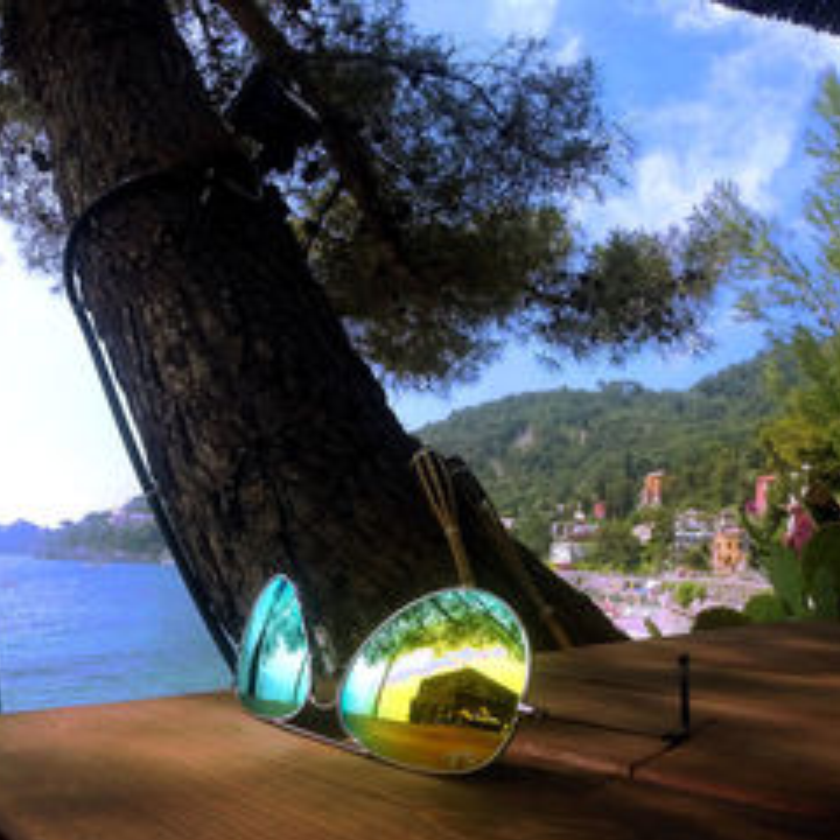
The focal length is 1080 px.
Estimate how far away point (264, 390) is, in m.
0.639
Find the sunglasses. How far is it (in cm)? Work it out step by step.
Location: (397, 677)
Edges: (239, 666), (526, 687)
Size in the image = sqrt((526 - 239)^2 + (687 - 666)^2) = 288 px
Real size: about 11.5 cm
Depth = focal length * real size / size in the image = 1080 * 11.5 / 288 = 43.1 cm
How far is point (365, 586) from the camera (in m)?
0.618
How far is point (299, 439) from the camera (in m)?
0.635
